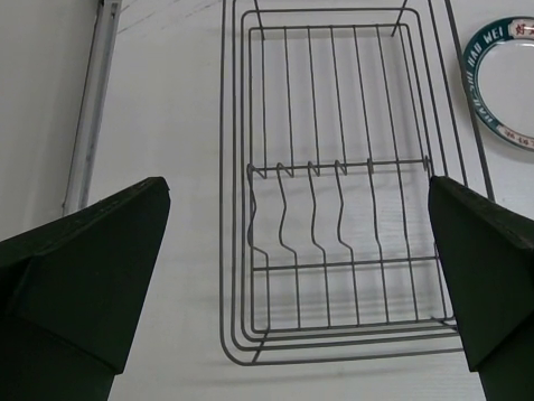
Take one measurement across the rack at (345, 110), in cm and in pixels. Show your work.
Physical size ≈ 31.8 cm
Edges: (221, 164), (485, 164)
Size in pixels = 485 − 221 = 264 px
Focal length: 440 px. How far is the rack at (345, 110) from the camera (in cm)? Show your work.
Distance from the camera = focal length × physical size ÷ size in pixels = 440 × 31.8 ÷ 264 = 53.0 cm
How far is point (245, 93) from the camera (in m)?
0.552
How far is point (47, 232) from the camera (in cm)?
9.6
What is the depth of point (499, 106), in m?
0.562
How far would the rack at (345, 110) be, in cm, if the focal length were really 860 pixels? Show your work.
Distance from the camera = focal length × physical size ÷ size in pixels = 860 × 31.8 ÷ 264 = 103.6 cm
